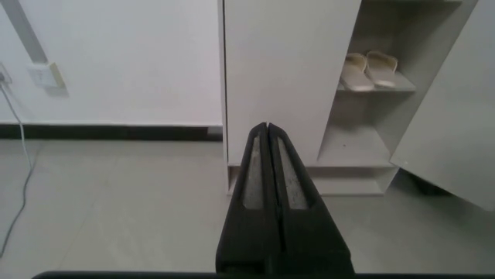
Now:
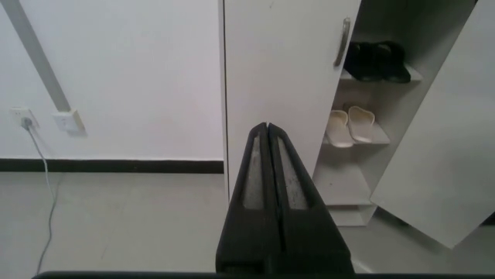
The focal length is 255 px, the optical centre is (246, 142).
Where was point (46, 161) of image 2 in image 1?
[22, 125]
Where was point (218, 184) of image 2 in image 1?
[216, 154]
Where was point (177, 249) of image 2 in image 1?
[168, 219]
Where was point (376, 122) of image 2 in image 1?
[398, 71]
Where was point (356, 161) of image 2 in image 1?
[371, 124]
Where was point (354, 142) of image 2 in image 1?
[374, 86]
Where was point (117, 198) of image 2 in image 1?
[103, 165]
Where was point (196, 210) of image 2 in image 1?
[191, 178]
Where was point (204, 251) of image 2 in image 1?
[199, 221]
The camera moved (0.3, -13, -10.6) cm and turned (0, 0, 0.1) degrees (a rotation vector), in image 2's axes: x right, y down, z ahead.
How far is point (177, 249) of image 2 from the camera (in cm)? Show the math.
Same point in image 1: (168, 219)
Lens distortion: small
With the camera's turn undone = (168, 219) rotated by (0, 0, -0.1) degrees = (168, 219)
Disparity in y = 219 - 249 = -30 px
Pixels from centre = 219 - 142 = 77 px
Depth = (focal length * move down - pixels from centre * move ahead) / disparity = (255 * (-13) - 77 * (-10.6)) / (-30) = (-3315 - (-816.2)) / (-30) = -2498.8 / (-30) = 83.3 cm
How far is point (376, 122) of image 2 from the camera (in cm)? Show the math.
Same point in image 1: (398, 71)
Lens distortion: small
With the camera's turn undone = (398, 71) rotated by (0, 0, -0.1) degrees = (398, 71)
Disparity in y = 71 - 122 = -51 px
Pixels from centre = 71 - 142 = -71 px
Depth = (focal length * move down - pixels from centre * move ahead) / disparity = (255 * (-13) - (-71) * (-10.6)) / (-51) = (-3315 - 752.6) / (-51) = -4067.6 / (-51) = 79.8 cm
